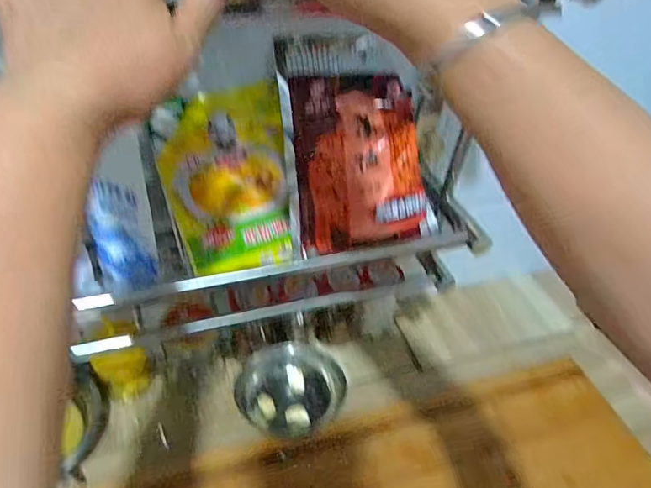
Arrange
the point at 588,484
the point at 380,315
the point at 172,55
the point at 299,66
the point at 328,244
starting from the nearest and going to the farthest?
the point at 172,55, the point at 299,66, the point at 328,244, the point at 588,484, the point at 380,315

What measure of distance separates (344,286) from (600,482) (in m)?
0.39

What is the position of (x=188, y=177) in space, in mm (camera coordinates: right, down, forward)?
(-130, -63, 459)

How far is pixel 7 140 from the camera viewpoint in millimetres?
169

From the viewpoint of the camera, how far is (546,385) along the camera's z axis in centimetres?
63.7

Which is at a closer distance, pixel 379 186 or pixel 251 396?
pixel 379 186

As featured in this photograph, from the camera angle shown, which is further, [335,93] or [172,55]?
[335,93]

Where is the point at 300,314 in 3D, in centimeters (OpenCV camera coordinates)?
(-3.4, 9.6, 65.5)

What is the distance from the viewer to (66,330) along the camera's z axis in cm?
17.0

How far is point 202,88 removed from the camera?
44.8cm

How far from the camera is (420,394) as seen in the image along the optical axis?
2.208 feet

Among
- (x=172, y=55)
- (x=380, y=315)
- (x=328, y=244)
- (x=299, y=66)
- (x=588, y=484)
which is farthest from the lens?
(x=380, y=315)

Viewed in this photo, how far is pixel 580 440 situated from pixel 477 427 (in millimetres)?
123

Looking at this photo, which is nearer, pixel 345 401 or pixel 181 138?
pixel 181 138

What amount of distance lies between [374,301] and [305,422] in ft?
0.62

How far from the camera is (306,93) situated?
45.6 centimetres

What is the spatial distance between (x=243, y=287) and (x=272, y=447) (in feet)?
0.63

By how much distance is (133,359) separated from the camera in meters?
0.64

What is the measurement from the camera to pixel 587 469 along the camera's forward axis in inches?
22.76

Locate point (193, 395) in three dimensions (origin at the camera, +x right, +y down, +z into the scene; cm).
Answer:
(-17.5, 20.0, 64.2)

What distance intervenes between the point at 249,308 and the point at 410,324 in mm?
264

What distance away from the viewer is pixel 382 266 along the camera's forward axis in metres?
0.68

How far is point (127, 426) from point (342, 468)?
271 mm
